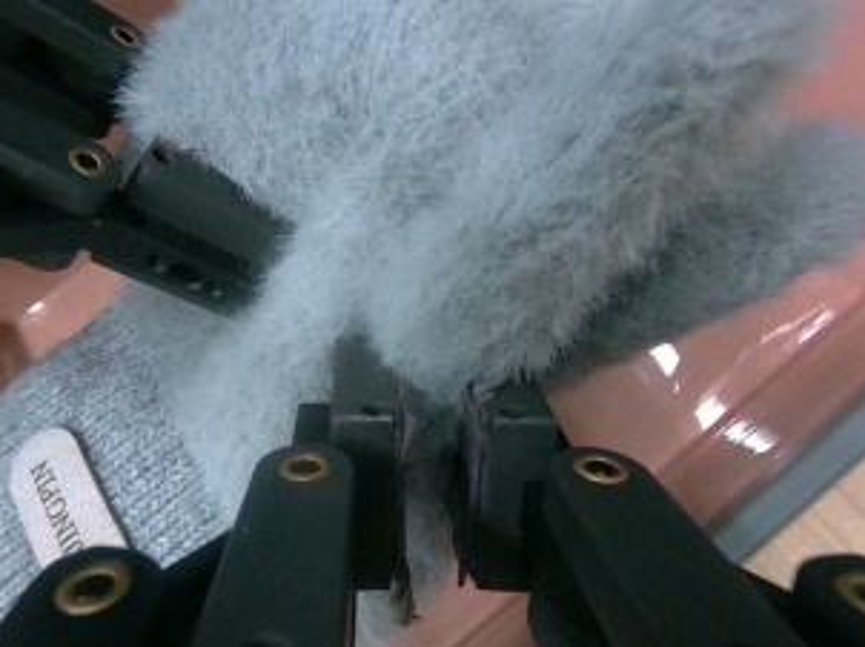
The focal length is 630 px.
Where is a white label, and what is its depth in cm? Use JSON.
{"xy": [55, 496], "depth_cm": 10.9}
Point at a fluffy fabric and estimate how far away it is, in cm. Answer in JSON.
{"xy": [431, 485], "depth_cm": 9.0}
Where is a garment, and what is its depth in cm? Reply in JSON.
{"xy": [494, 173], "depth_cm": 8.0}
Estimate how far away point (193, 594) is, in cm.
6.2
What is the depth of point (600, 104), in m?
0.07
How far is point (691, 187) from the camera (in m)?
0.07
